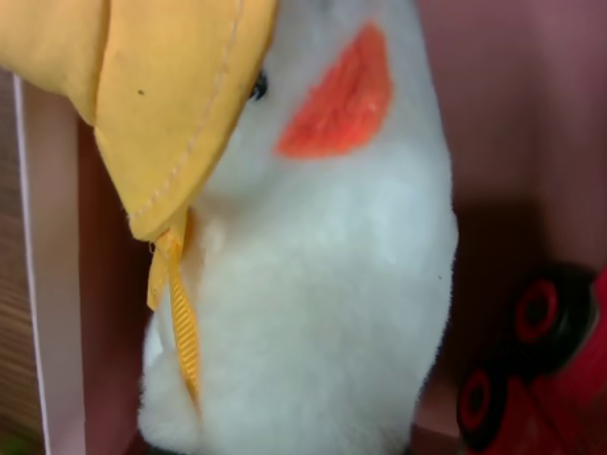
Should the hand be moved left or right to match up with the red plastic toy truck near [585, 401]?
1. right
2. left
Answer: 1. right
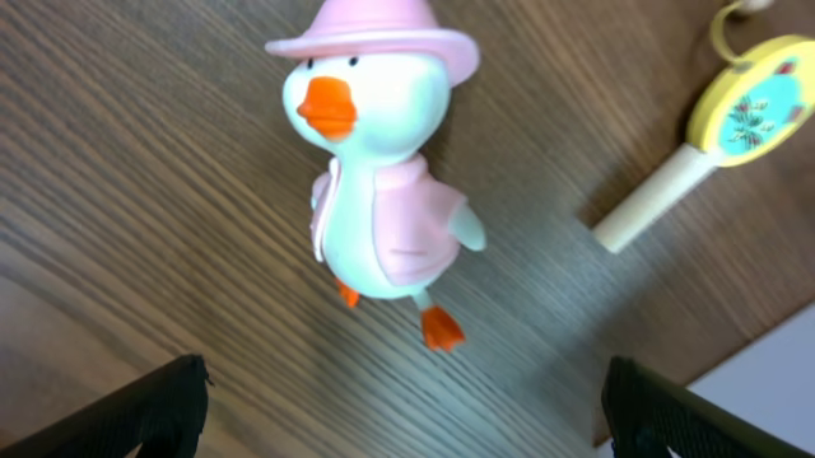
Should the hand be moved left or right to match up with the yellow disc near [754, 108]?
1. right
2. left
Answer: 1. right
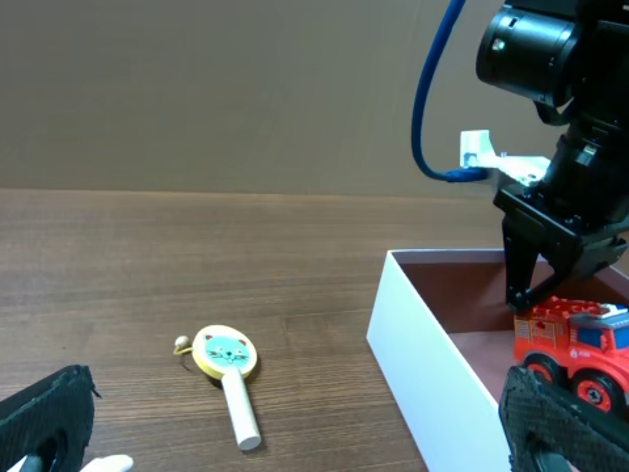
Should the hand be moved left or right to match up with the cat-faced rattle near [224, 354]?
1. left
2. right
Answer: 1. left
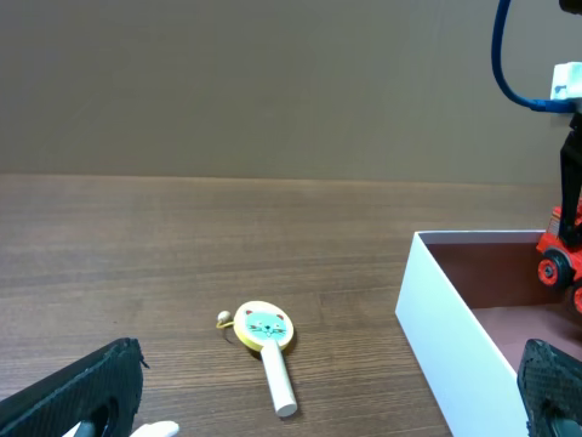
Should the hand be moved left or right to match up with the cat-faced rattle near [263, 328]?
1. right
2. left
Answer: 2. left
